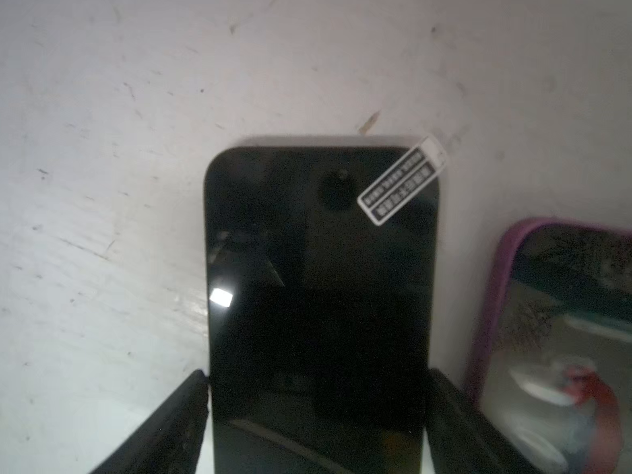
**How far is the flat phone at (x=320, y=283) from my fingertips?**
3.6 cm in a straight line.

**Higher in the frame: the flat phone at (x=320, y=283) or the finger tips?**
In the frame, the flat phone at (x=320, y=283) appears higher than the finger tips.

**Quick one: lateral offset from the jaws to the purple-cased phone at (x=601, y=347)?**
8.9 cm to the right, more or less.

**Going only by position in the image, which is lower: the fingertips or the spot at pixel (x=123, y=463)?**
In the image, the spot at pixel (x=123, y=463) appears lower than the fingertips.

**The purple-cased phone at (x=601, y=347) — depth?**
8.4 cm or so.

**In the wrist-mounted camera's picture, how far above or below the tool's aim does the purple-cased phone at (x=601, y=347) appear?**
The purple-cased phone at (x=601, y=347) is 2.0 cm up.

